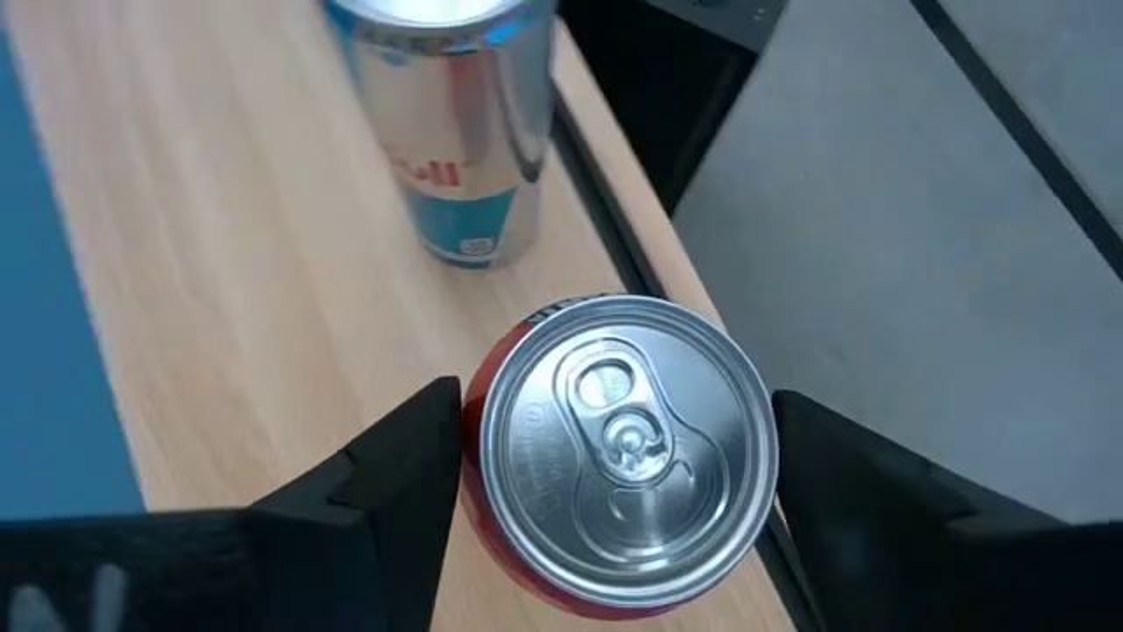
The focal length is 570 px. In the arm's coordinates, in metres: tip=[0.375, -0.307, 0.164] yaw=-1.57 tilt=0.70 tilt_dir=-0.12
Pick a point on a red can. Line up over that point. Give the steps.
Red can: at (625, 448)
Spot straight below the gripper: (622, 414)
Gap right in the image ≈ -0.002 m
Gap up in the image ≈ -0.008 m
Image right, in the arm's axes = (cos(yaw), sin(yaw)) = (cos(-1.57), sin(-1.57)) = (0.001, -1.000)
Image up, in the arm's axes = (-sin(yaw), cos(yaw)) = (1.000, 0.001)
Move = gap right × image right + gap up × image up = -0.002 × (0.001, -1.000) + (-0.008) × (1.000, 0.001) = (-0.008, 0.002) m
Target = tip + move = (0.375, -0.307) + (-0.008, 0.002) = (0.367, -0.305) m
Length of the move = √((-0.008)² + 0.002²) = 0.008 m
Already lined up (within 0.02 m)? 0.008 < 0.02, so yes
